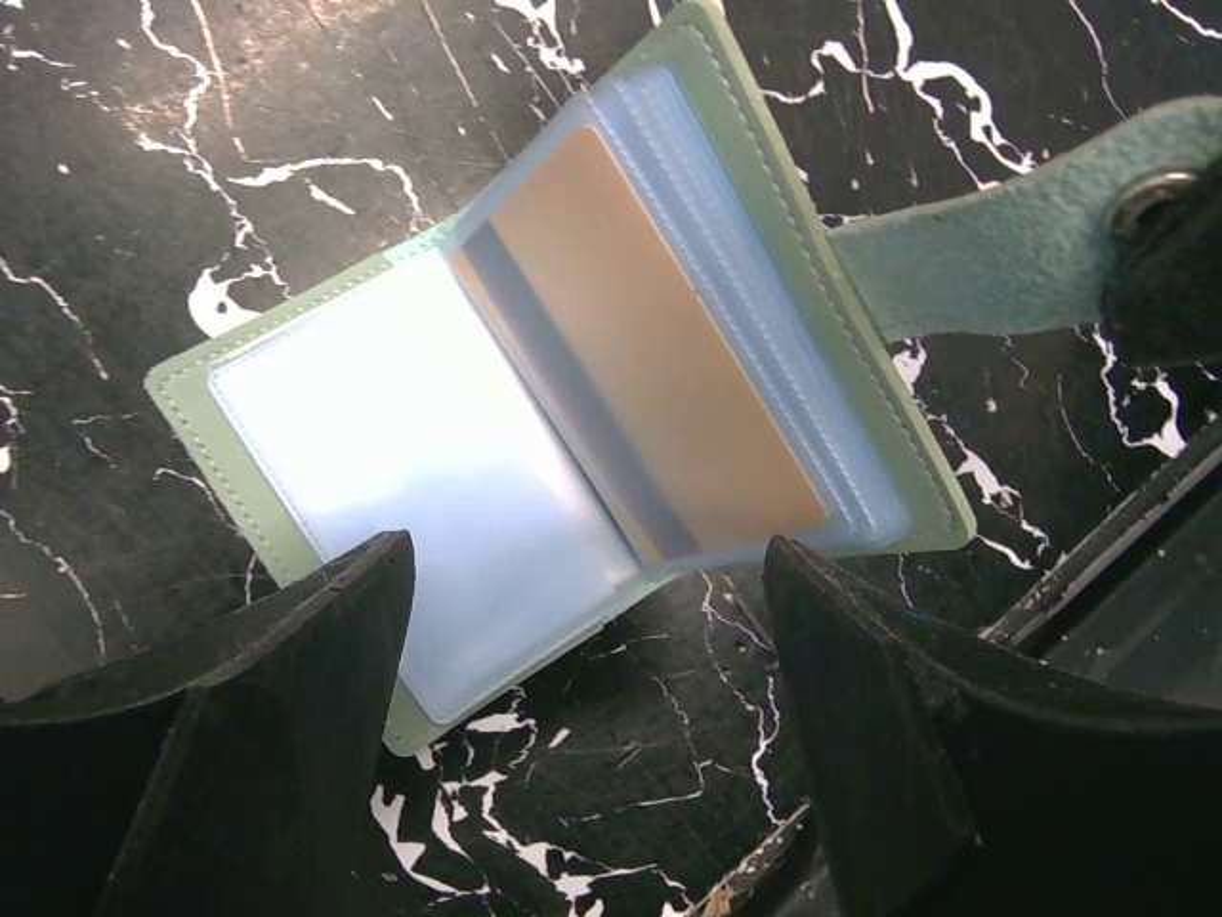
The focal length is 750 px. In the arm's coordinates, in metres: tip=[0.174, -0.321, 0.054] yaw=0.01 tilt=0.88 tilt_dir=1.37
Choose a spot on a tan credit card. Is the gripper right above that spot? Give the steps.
Tan credit card: at (569, 272)
Where the gripper would land: (560, 540)
Gap right in the picture ≈ -0.004 m
Gap up in the picture ≈ 0.056 m
Picture right, in the arm's axes = (cos(yaw), sin(yaw)) = (cos(0.01), sin(0.01)) = (1.000, 0.010)
Picture up, in the arm's axes = (-sin(yaw), cos(yaw)) = (-0.010, 1.000)
Move = gap right * picture right + gap up * picture up = -0.004 * (1.000, 0.010) + 0.056 * (-0.010, 1.000) = (-0.005, 0.056) m
Goal = tip + move = (0.174, -0.321) + (-0.005, 0.056) = (0.169, -0.265) m
Length of the move = sqrt((-0.005)^2 + 0.056^2) = 0.056 m
Lined up (within 0.02 m)? 0.056 >= 0.02, so no
